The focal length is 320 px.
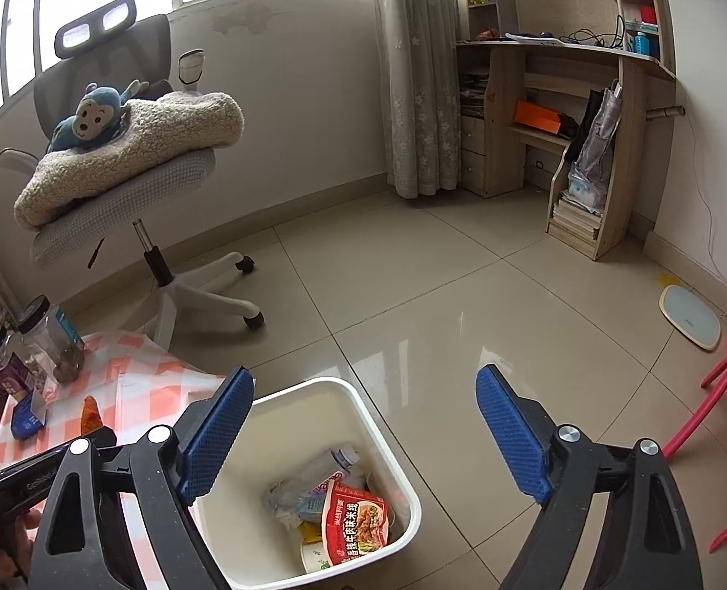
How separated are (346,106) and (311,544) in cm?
146.9

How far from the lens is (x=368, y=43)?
1.060 m

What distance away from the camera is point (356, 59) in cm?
108.9

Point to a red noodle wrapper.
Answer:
(356, 521)

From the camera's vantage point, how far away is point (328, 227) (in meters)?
1.267

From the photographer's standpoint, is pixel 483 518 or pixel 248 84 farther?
pixel 248 84

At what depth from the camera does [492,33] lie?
1.022 metres

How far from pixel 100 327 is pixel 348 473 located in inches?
47.13

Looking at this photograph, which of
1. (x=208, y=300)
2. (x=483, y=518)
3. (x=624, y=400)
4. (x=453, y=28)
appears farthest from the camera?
(x=453, y=28)

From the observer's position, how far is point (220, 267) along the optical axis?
98.7cm

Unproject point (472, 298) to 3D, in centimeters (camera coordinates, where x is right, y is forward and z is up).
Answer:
(30.4, 84.5, -1.2)

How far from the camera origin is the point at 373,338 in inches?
30.80

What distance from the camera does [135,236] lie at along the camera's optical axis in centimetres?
109.9

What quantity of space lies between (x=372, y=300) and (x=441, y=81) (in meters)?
0.917

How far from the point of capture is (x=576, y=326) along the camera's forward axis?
0.699 meters

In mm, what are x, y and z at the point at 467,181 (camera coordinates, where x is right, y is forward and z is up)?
(487, 1350, 530)

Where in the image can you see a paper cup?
[314,558]

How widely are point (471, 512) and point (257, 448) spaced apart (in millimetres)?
375

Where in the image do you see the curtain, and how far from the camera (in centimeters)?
[412,71], 95.6 centimeters

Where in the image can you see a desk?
(565, 86)

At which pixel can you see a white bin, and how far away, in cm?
(392, 470), 27.6 cm

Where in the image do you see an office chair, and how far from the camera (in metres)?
(128,187), 0.440 metres

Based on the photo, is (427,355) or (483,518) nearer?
(483,518)
